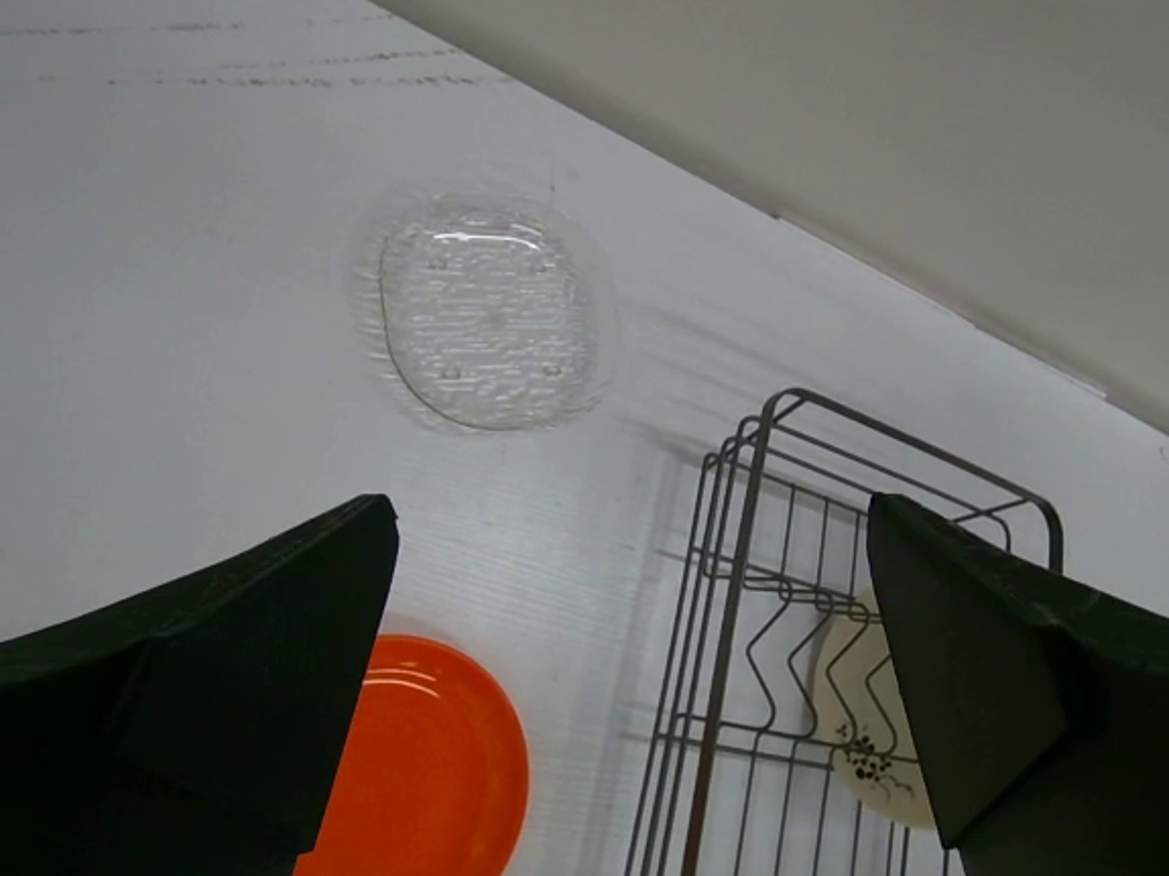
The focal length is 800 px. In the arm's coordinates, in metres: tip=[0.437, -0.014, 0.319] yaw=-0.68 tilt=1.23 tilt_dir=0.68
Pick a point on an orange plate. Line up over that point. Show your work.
Orange plate: pixel (432, 787)
Where the gripper would land: (345, 601)
Offset right in the picture ≈ 0.050 m
Offset up in the picture ≈ -0.091 m
Picture right, in the arm's axes = (cos(yaw), sin(yaw)) = (cos(-0.68), sin(-0.68)) = (0.778, -0.629)
Picture up, in the arm's axes = (-sin(yaw), cos(yaw)) = (0.629, 0.778)
Move = offset right × picture right + offset up × picture up = 0.050 × (0.778, -0.629) + (-0.091) × (0.629, 0.778) = (-0.018, -0.102) m
New position = tip + move = (0.437, -0.014) + (-0.018, -0.102) = (0.419, -0.116) m
Distance to move = √((-0.018)² + (-0.102)²) = 0.104 m
Lined up before the move (within 0.02 m)? 0.104 ≥ 0.02, so no
